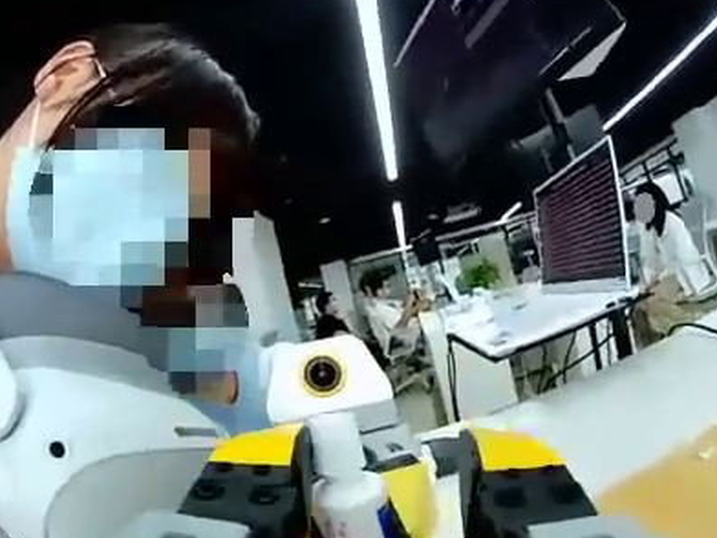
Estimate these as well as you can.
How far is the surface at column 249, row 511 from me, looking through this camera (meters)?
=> 0.067 m
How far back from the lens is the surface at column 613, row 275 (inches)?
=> 20.9 in
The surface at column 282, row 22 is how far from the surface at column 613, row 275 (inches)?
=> 103.2 in
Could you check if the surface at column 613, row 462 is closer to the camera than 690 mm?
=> yes
